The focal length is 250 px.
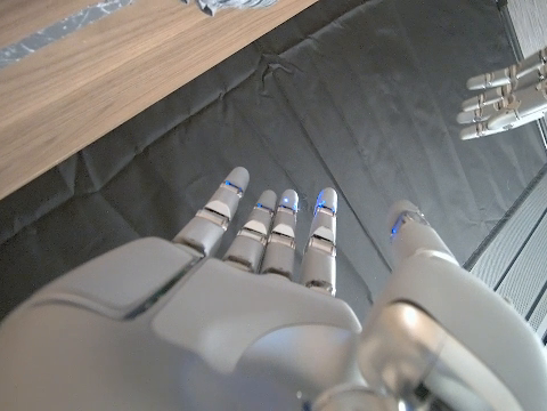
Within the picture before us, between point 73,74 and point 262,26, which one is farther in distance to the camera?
point 262,26

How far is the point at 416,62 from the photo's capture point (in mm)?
669

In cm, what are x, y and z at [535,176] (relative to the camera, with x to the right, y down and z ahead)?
(94.6, -9.8, 81.5)

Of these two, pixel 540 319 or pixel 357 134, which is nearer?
pixel 357 134

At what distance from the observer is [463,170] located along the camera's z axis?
2.358 ft

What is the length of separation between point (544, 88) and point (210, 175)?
516 millimetres

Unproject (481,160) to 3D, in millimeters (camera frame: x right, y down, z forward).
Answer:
(665, -133, 739)

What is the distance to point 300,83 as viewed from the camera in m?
0.58

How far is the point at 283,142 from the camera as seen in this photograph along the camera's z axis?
1.858ft

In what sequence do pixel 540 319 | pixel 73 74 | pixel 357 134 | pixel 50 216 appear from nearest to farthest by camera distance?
pixel 73 74
pixel 50 216
pixel 357 134
pixel 540 319

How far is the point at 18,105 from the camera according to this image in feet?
0.93

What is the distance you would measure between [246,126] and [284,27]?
0.23m

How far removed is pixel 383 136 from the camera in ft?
2.10

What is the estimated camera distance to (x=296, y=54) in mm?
577

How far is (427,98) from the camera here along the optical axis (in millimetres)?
680

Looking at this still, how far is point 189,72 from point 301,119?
239mm

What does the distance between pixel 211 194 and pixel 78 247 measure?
0.775 feet
